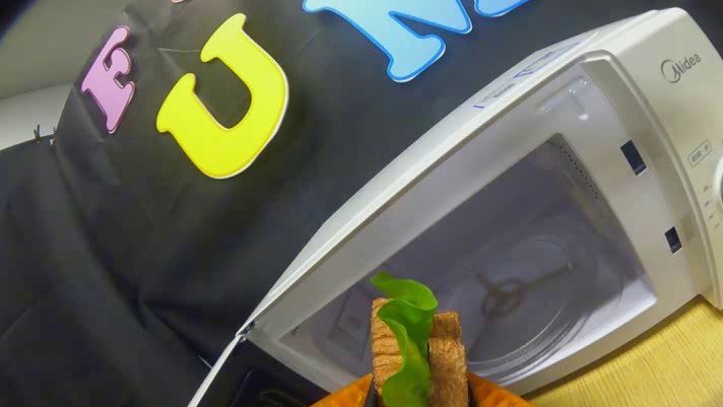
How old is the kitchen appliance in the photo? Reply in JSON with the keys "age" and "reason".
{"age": null, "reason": "The appliance's age can't be told from the photo."}
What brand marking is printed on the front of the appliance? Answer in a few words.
The word "Midea"
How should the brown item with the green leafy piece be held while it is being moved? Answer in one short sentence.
Grip it gently from both sides so it isn't crushed and the green piece doesn't slip out.
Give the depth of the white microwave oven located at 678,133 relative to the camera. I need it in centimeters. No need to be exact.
10 cm
